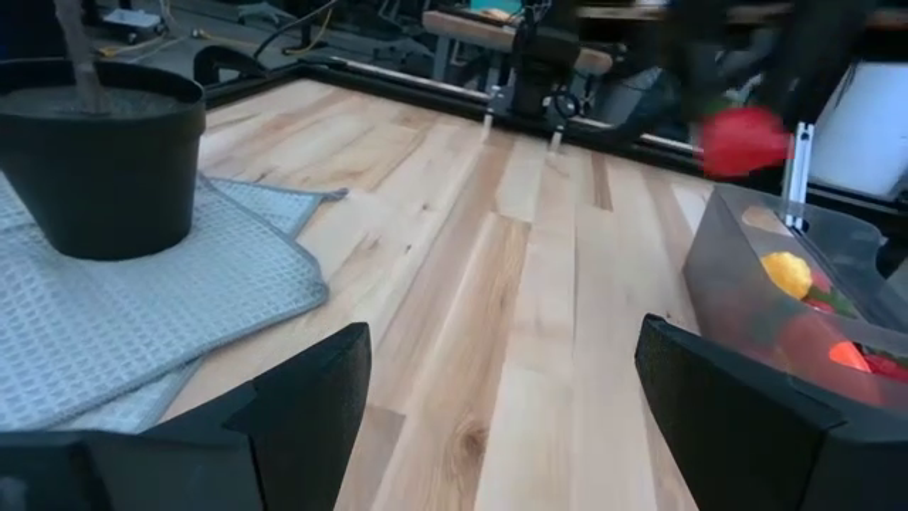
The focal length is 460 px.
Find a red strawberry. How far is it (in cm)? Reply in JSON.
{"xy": [742, 134], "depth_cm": 24.1}
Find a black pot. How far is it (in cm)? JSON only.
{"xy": [100, 171], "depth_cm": 25.9}
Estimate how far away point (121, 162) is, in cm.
26.2
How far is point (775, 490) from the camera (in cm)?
6.5
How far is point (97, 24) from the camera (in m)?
3.384
